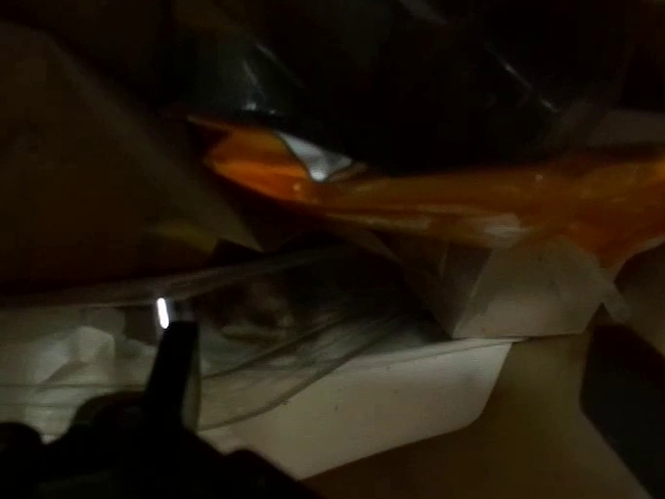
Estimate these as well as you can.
Prompt: Tell me: point (116, 262) or the orange packet seen at (533, 198), which is nearer the camera?
Response: The orange packet seen at (533, 198).

Prompt: Tell me: point (604, 356) or point (416, 66), which is nearer the camera?
Response: Point (604, 356).

Prompt: Tell me: point (82, 52) or point (609, 418), which is nearer the camera?
Response: Point (609, 418).

Prompt: Tell me: point (446, 332) or point (653, 359), which is nearer the camera?
Response: Point (653, 359).

Prompt: Measure the straight-line distance from point (446, 332) to the orange packet seen at (533, 198).
Response: Approximately 15.8 centimeters.

Prompt: Give the 3D distance separating point (604, 356) and point (116, 262).
Response: Approximately 18.6 centimeters.

Prompt: Between point (653, 359) and point (416, 66), how far is it?
Response: Approximately 16.0 centimeters.

